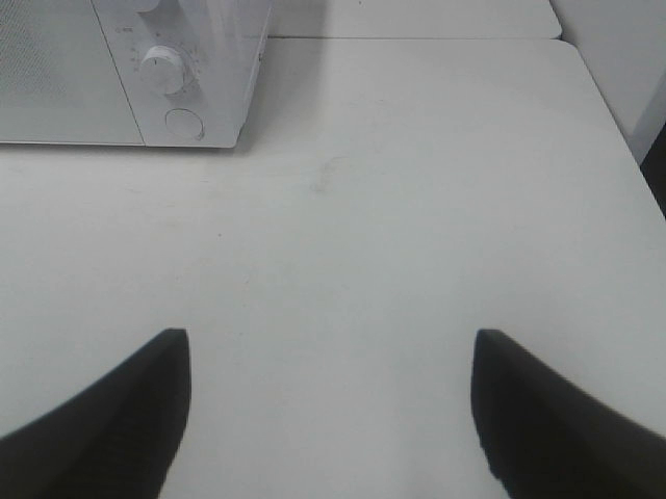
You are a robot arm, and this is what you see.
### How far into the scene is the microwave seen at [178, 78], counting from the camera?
That's 17.5 in.

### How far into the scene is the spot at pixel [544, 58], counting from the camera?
That's 25.7 in.

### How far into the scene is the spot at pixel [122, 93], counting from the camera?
That's 18.9 in.

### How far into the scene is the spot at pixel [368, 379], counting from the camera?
That's 14.6 in.

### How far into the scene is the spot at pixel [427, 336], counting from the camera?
That's 15.5 in.

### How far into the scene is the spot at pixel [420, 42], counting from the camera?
That's 27.0 in.

